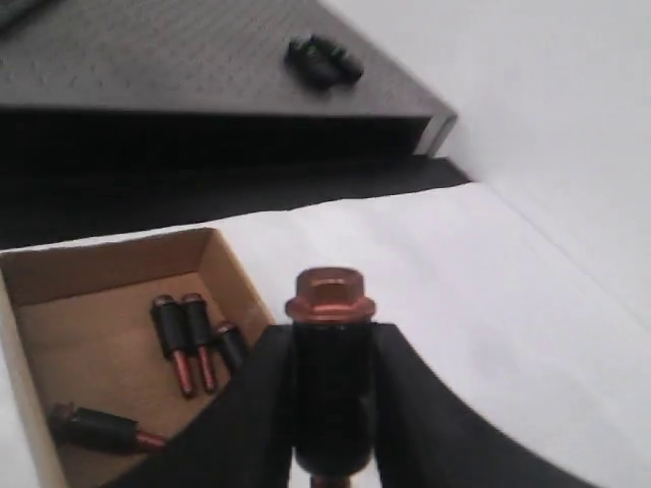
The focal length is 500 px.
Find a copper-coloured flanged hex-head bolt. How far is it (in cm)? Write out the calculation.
Position in the image: (168, 315)
Edges: (162, 350), (187, 343)
Span in pixels = sqrt((187 - 162)**2 + (350 - 343)**2) = 26 px
Real span ~ 1.6 cm
Depth = focal length * real span / span in pixels = 500 * 1.6 / 26 = 30.8 cm
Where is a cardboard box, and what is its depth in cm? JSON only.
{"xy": [79, 341], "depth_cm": 30.6}
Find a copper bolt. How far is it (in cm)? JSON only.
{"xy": [329, 297], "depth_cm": 10.7}
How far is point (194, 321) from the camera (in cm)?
33.2
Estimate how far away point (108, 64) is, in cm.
43.5
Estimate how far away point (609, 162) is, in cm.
61.0
